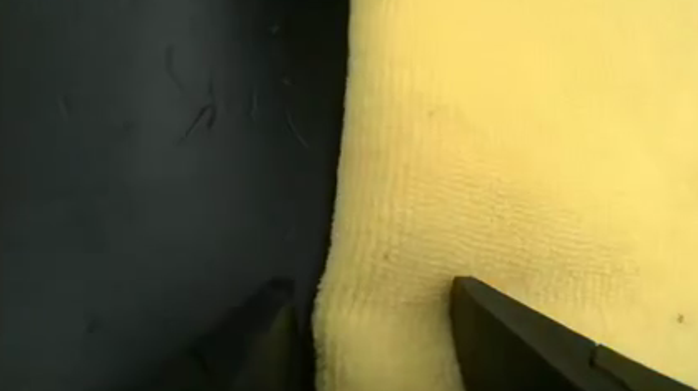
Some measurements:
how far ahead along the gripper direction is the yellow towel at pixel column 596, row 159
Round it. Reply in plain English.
The yellow towel lies ahead of the gripper tips, along the gripper axis, by 2 centimeters.
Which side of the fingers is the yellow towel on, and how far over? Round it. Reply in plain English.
To be in line with the yellow towel, the fingertips should slide 5 centimeters right.
